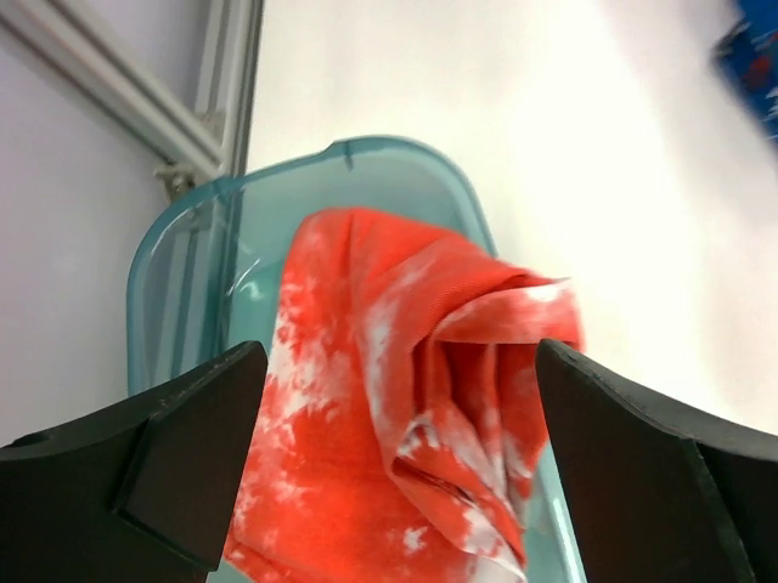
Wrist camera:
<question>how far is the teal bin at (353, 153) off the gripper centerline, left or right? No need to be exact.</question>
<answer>Left 3 cm.</answer>
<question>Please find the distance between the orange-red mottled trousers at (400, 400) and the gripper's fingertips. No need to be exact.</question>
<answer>7 cm.</answer>
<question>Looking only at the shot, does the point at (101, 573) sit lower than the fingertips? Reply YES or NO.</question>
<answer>YES.</answer>
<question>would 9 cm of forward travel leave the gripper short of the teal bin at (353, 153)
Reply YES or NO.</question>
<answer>YES.</answer>
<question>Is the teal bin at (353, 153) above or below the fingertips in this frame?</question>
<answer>Above.</answer>
